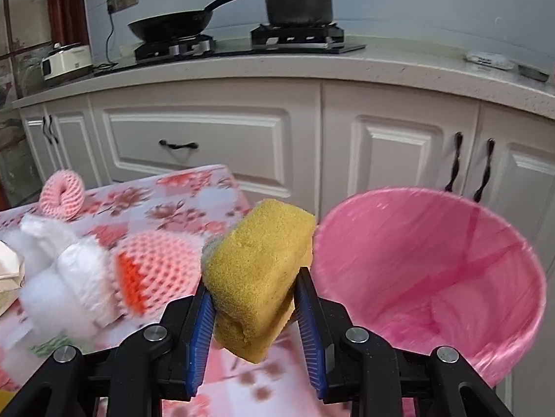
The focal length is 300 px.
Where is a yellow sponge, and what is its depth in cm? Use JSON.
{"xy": [251, 272], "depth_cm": 9.2}
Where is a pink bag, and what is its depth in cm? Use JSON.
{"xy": [422, 267], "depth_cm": 35.5}
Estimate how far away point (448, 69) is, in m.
0.366
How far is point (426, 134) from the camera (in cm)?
46.3
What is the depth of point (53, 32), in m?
1.288
